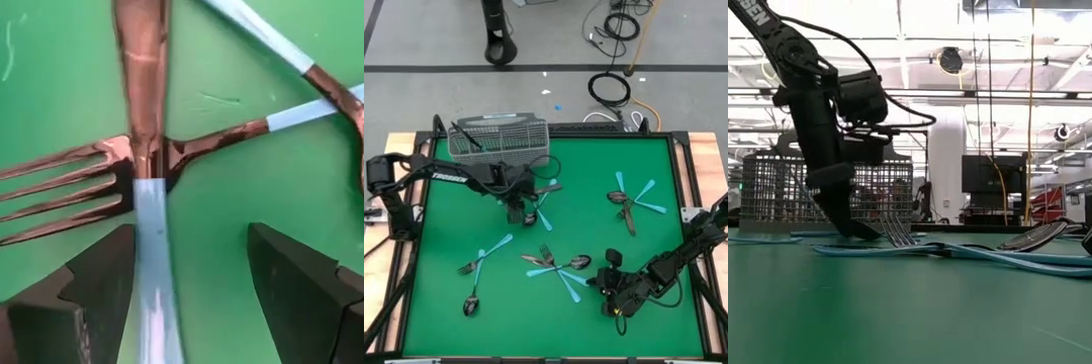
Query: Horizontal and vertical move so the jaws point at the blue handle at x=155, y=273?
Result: Shift 14 millimeters to the left and 7 millimeters down.
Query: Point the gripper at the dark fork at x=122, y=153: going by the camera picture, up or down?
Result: Should be up.
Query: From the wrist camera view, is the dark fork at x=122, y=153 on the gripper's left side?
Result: yes
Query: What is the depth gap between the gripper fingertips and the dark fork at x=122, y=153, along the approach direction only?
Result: About 6 millimeters along the axis.
